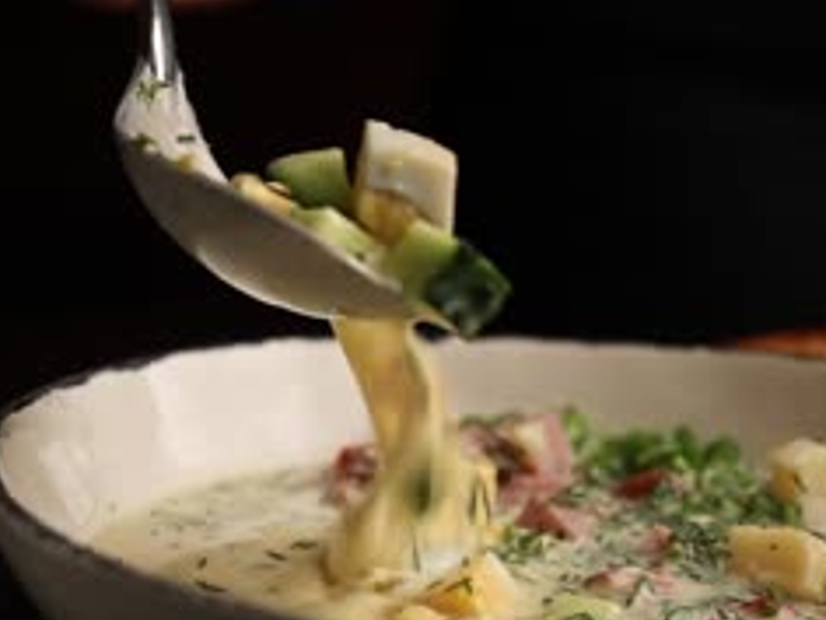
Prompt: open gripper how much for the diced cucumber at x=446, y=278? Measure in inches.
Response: about 0.5 inches

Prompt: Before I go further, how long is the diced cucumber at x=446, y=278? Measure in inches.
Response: about 0.9 inches

